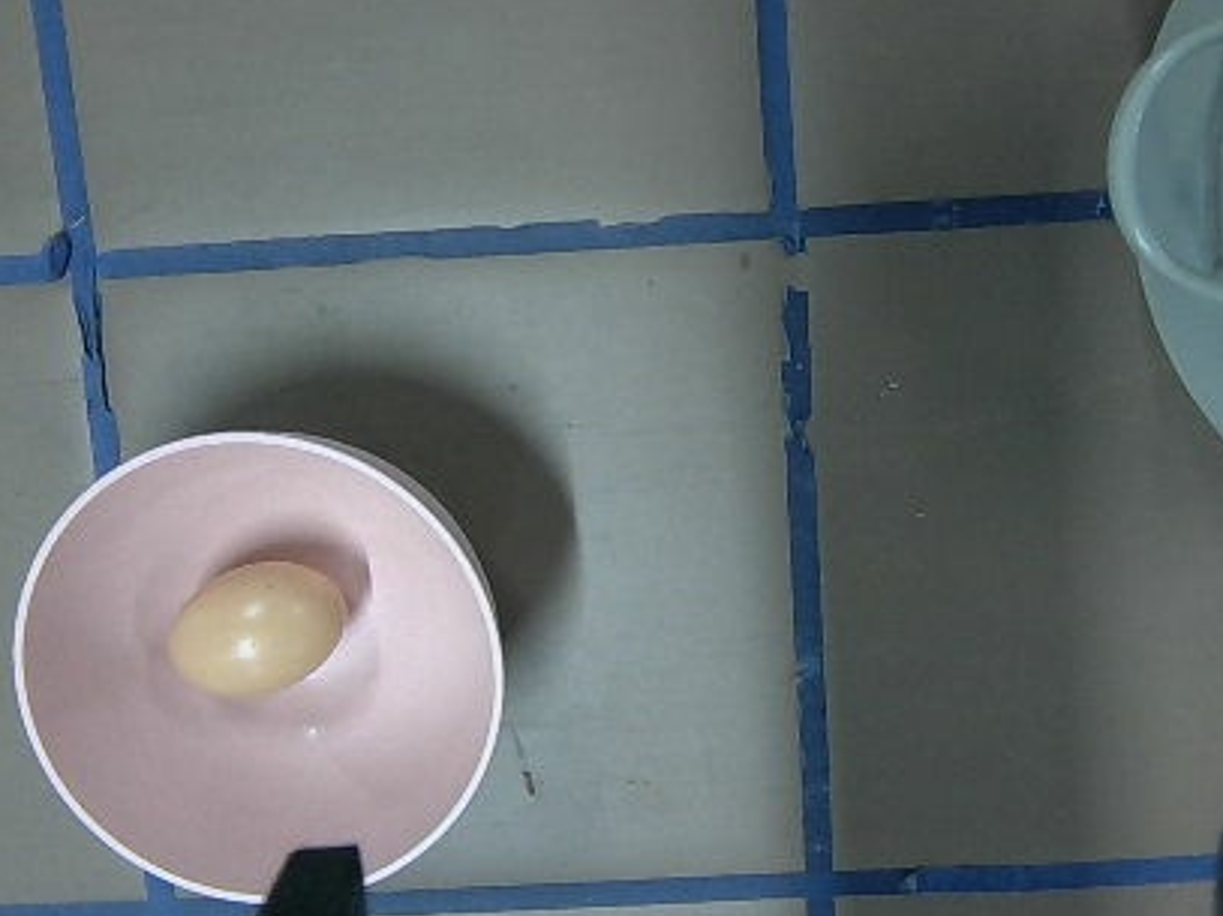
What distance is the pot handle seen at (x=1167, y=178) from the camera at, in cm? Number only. 37.3
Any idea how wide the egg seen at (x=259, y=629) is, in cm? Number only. 5.7
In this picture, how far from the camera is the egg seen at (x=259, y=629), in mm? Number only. 450
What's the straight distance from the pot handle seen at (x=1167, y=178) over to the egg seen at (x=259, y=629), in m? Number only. 0.308
